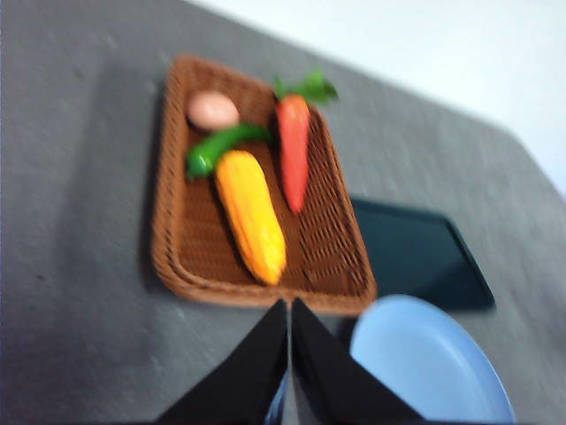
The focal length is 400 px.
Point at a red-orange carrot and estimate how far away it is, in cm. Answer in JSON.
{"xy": [294, 150], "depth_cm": 45.3}
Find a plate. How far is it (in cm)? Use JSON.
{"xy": [433, 363], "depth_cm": 42.7}
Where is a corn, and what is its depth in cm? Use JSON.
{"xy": [249, 214], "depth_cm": 35.2}
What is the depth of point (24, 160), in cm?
33.5
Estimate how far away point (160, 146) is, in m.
0.421
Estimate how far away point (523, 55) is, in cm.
88.3
